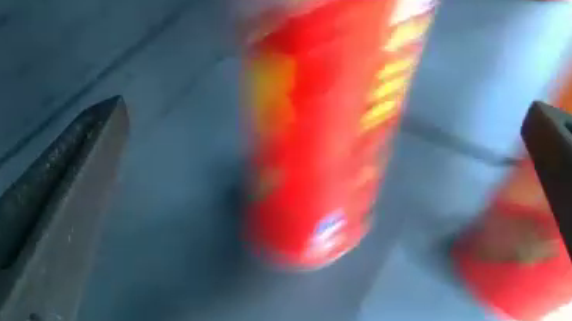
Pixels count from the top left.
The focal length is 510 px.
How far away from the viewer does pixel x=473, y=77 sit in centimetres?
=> 36.7 centimeters
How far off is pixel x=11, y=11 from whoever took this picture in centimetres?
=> 21.0 centimeters
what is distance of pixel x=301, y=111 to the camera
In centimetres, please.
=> 18.3 centimeters
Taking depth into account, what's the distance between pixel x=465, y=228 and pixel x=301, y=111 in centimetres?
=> 15.0 centimeters
